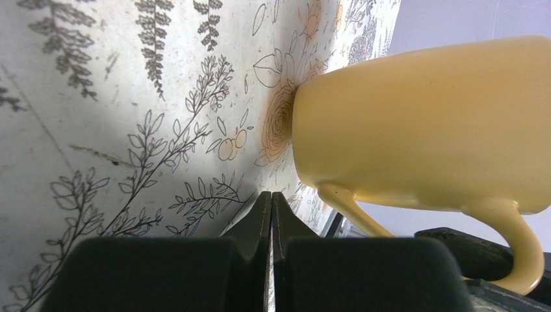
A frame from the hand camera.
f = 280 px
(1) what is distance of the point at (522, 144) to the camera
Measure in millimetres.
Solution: Its depth is about 97 millimetres.
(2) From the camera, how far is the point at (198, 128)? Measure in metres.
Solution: That's 0.090 metres.
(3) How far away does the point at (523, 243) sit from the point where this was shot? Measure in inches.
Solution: Approximately 4.0 inches.
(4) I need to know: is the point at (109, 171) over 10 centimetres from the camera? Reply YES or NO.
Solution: NO.
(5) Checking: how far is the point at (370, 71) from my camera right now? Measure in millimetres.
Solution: The depth is 120 millimetres.
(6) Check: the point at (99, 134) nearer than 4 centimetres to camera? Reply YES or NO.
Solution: NO.
